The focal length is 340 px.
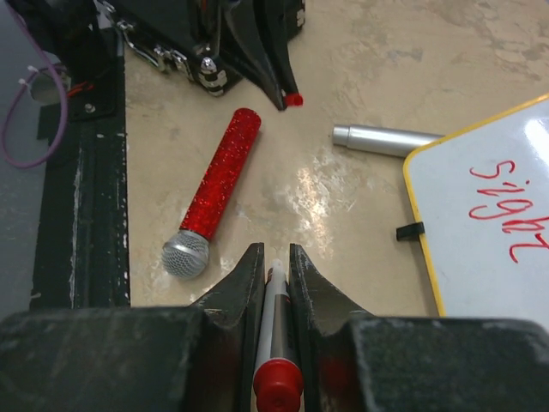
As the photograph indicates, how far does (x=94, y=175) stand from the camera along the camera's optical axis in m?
0.45

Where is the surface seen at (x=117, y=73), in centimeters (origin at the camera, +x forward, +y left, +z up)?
(53.3, 26.2, 22.0)

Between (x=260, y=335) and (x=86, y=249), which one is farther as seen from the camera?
(x=86, y=249)

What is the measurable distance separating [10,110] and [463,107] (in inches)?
26.33

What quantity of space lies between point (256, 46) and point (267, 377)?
252mm

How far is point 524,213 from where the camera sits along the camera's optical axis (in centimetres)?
30.9

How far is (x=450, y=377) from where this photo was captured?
0.101ft

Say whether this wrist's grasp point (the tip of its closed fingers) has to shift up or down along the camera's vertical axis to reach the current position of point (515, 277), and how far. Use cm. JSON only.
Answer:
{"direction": "down", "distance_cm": 4.1}

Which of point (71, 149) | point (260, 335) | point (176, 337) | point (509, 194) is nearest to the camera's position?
point (176, 337)

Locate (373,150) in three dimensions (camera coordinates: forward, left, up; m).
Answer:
(0.431, -0.118, 0.077)

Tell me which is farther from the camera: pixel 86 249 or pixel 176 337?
pixel 86 249

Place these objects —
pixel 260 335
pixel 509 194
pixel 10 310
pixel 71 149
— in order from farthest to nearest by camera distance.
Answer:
pixel 71 149 → pixel 10 310 → pixel 509 194 → pixel 260 335

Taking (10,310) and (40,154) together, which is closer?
(10,310)

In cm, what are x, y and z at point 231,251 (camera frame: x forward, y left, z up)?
(39.8, 5.9, -4.7)

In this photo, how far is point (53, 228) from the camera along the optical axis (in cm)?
41.8

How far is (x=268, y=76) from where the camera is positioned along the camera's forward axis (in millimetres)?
288

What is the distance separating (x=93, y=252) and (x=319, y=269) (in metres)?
0.27

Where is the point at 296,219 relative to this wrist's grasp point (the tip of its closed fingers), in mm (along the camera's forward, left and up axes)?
(260, -20, 8)

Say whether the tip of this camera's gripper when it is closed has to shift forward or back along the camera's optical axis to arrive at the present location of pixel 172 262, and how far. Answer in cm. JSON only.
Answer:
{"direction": "forward", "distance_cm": 20.2}

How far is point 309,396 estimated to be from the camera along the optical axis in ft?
0.24

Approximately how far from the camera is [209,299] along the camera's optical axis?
8.6 centimetres

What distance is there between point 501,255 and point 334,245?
0.17 m

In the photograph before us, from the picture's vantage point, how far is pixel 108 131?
484 millimetres

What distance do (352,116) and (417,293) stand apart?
0.25 metres

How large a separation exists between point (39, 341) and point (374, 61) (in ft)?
1.85

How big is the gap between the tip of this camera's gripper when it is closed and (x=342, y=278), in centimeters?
24.2

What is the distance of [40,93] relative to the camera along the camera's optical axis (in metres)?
0.52
